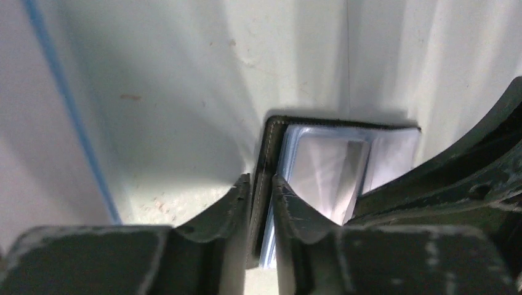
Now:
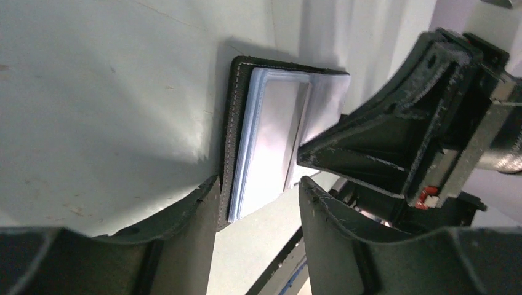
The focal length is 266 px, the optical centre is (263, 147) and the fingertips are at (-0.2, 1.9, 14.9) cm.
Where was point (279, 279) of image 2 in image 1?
out of view
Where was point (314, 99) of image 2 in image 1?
[372, 155]
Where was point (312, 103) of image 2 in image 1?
[370, 159]
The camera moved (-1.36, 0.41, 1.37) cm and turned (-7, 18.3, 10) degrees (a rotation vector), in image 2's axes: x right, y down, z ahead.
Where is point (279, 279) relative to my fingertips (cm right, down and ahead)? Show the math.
In image 1: out of view, so can't triangulate
Estimated depth ≈ 30.3 cm
Right of the camera = (x − centre x) × depth ÷ focal length = (279 − 263) × 30.3 ÷ 266 = 1.8 cm
Down from the camera = (y − centre y) × depth ÷ focal length = (279 − 147) × 30.3 ÷ 266 = 15.0 cm
Offset = (right, down, depth) − fingertips = (1.8, 15.0, 30.3) − (-0.2, 1.9, 14.9) = (2.0, 13.1, 15.4) cm
Would the fingertips close on that exact spot? no
